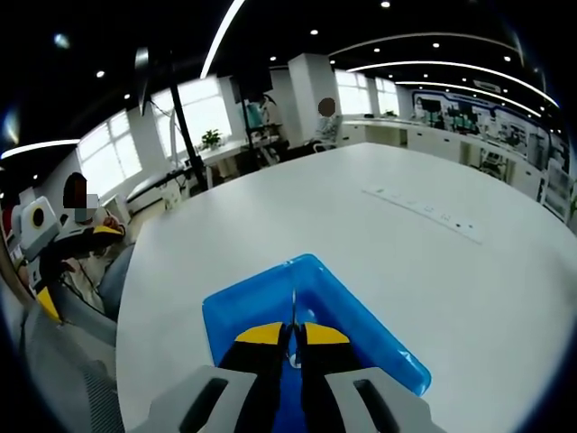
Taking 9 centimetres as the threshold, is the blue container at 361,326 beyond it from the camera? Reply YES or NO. YES.
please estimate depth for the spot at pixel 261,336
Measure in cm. Somewhere near 8 centimetres.
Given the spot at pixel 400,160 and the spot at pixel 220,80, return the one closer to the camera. The spot at pixel 400,160 is nearer.
